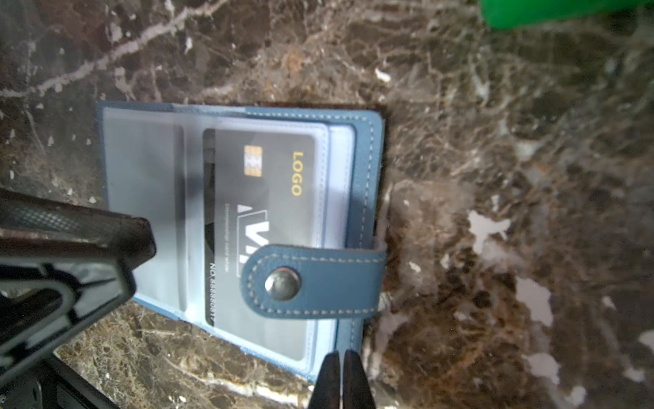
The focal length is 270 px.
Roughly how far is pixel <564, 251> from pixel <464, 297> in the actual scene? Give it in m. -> 0.03 metres
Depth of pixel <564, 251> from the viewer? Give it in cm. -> 8 centimetres
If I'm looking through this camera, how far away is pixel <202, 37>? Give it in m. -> 0.13 metres
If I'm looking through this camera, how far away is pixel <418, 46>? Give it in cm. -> 9 centimetres
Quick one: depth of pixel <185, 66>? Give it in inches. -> 5 inches
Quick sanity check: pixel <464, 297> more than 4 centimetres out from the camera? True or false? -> true
